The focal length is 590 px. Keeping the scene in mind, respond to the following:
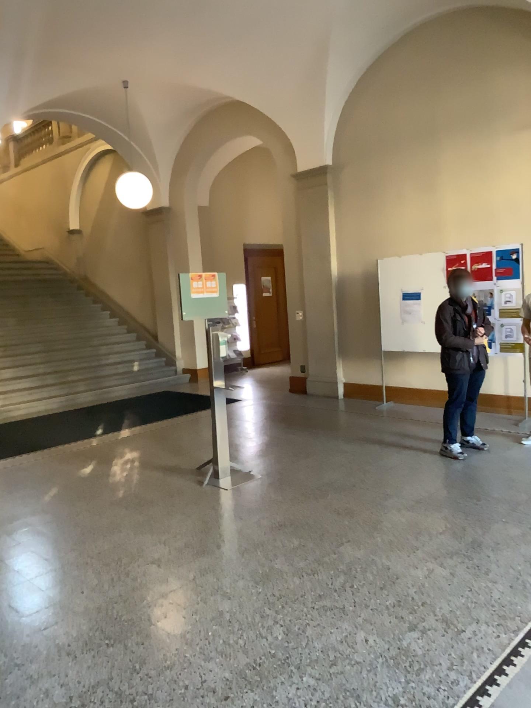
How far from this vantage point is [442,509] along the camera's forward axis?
4121 mm

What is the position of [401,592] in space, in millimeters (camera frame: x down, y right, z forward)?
(1276, 710, 3070)

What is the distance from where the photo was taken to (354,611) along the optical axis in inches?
115

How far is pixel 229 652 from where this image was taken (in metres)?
2.65

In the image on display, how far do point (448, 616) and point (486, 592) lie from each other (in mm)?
332

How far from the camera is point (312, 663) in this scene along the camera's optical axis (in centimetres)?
254

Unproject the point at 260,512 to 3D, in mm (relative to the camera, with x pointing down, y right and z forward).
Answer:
(1198, -32, 4281)

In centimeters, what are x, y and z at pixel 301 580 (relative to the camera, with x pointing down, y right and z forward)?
(129, 20, 325)

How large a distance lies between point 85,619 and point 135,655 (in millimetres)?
450

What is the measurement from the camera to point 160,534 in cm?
400

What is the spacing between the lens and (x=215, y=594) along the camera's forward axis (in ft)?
10.4

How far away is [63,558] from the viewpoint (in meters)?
3.70

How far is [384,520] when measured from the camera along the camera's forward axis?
400cm

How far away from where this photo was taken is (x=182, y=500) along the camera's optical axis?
4.61m
